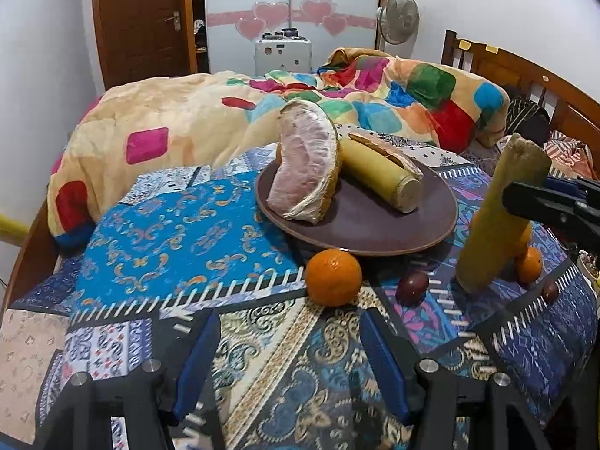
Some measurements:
Kindly provide the distance between the small orange at x=332, y=272 and the plate at x=359, y=224. Measure in cm. Tell me briefly.
Straight line: 8 centimetres.
How wide is the small orange at x=332, y=272 where the fingers would close on it? Measure in cm. Tell me briefly.
It measures about 3 centimetres.
closer one? the small orange at x=332, y=272 / the colourful checked blanket at x=199, y=119
Tell me briefly.
The small orange is closest.
